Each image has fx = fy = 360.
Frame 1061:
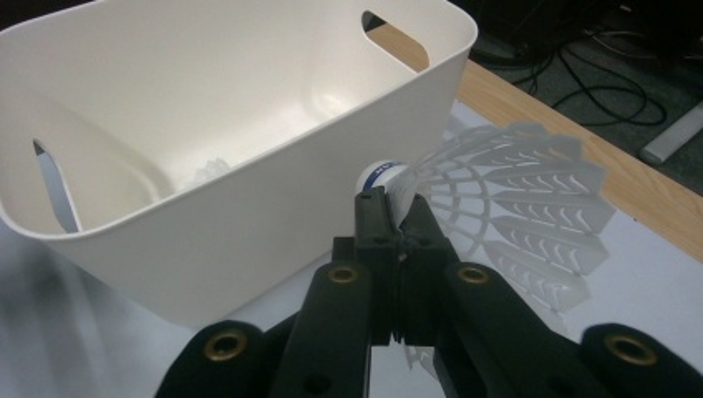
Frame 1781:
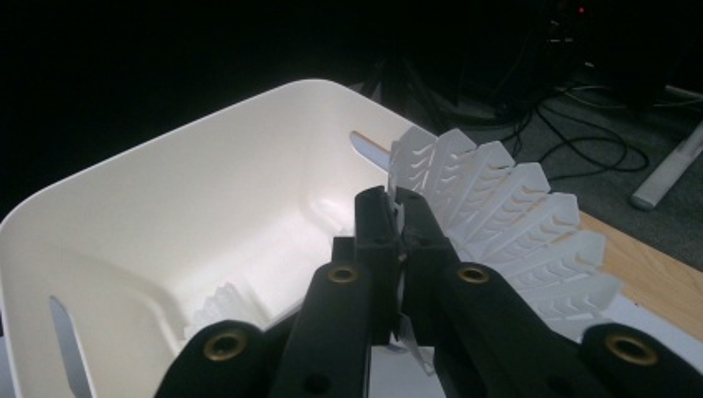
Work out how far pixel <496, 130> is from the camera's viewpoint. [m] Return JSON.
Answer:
{"result_m": 1.533}
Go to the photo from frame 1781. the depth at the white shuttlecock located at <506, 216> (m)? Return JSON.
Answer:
{"result_m": 0.169}
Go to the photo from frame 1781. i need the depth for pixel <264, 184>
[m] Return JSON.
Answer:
{"result_m": 0.359}
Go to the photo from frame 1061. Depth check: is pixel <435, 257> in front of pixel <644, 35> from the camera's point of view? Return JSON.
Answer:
{"result": true}
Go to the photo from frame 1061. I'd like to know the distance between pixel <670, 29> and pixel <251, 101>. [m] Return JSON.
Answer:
{"result_m": 1.703}
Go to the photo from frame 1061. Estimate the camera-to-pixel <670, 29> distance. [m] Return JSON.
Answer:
{"result_m": 1.332}
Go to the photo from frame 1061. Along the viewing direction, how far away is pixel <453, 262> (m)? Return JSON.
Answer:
{"result_m": 0.076}
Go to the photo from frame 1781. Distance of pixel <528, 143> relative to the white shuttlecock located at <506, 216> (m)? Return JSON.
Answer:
{"result_m": 1.457}
